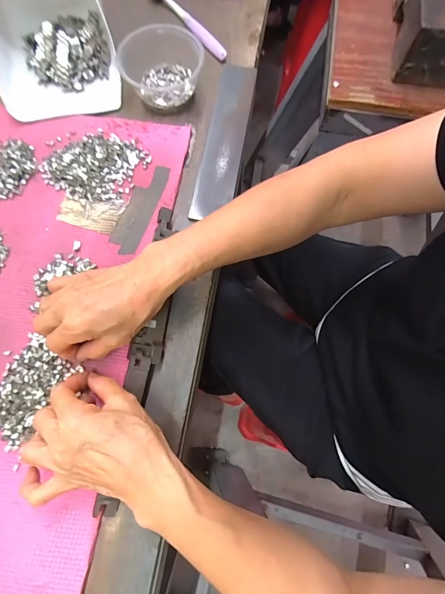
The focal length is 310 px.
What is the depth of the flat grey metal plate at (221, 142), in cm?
41.3
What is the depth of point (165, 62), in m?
0.383
